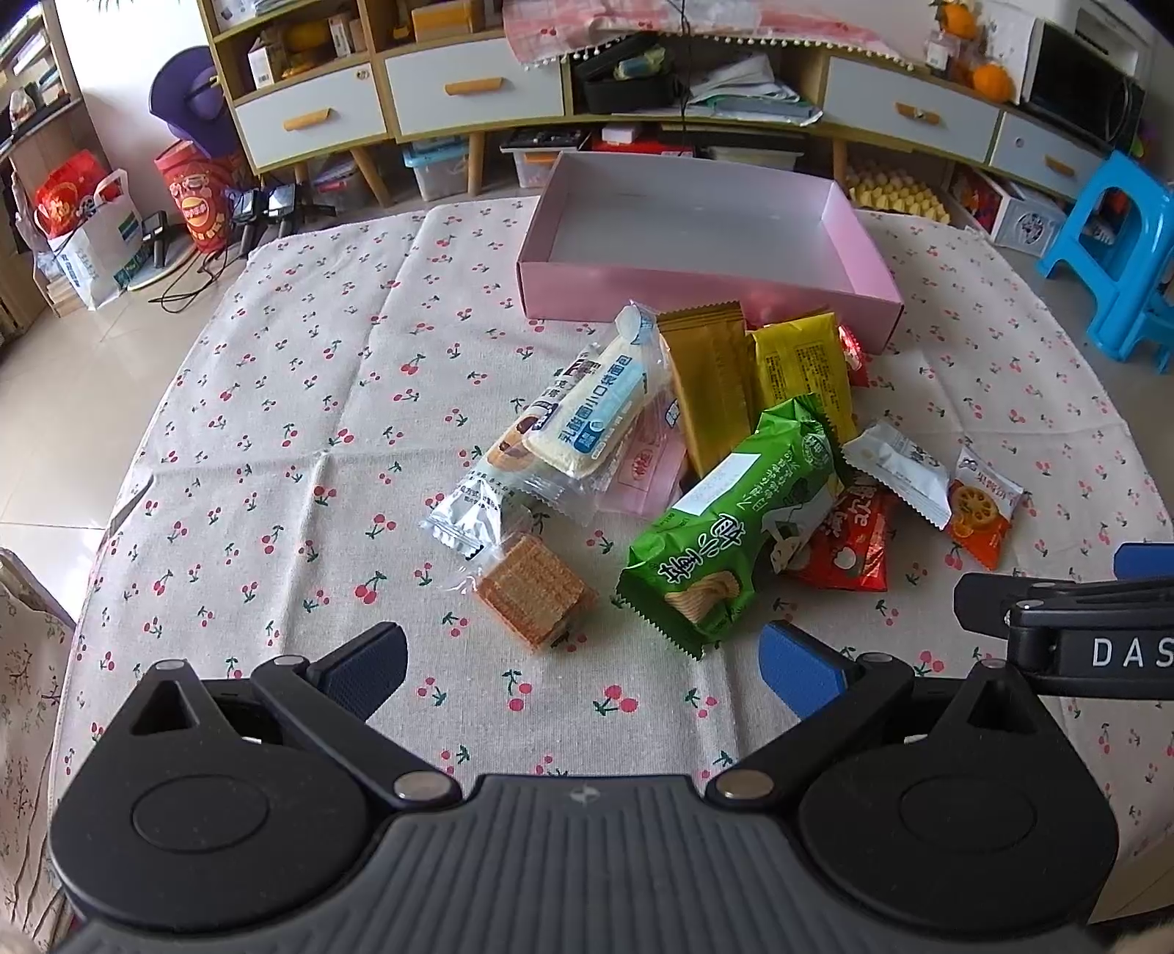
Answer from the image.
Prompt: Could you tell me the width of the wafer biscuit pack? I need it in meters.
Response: about 0.049 m

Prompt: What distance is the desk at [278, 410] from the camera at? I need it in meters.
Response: about 0.320 m

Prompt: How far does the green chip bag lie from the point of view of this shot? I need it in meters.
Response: about 0.194 m

